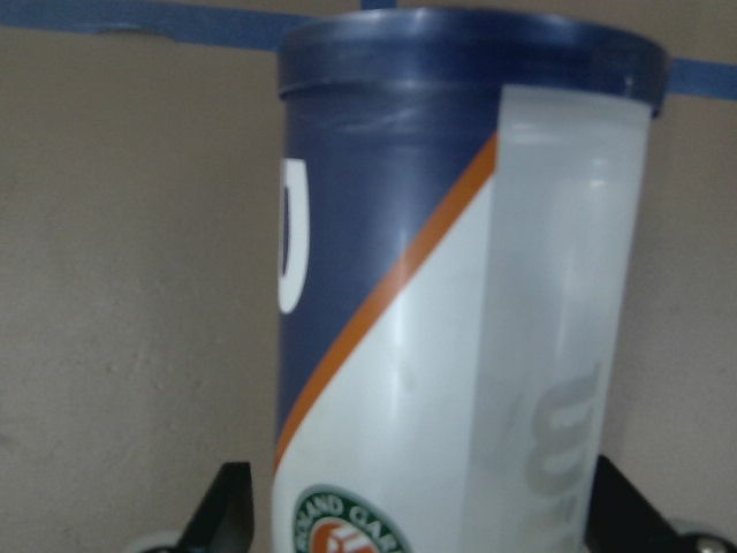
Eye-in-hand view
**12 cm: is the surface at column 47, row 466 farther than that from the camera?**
Yep

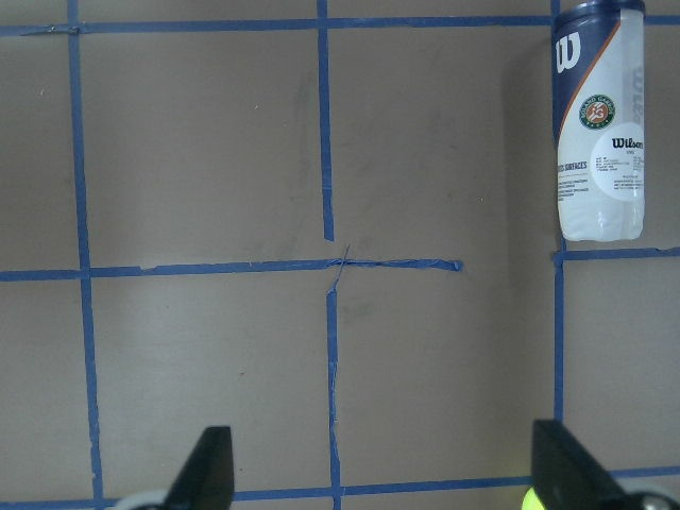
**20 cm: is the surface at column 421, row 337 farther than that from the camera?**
Yep

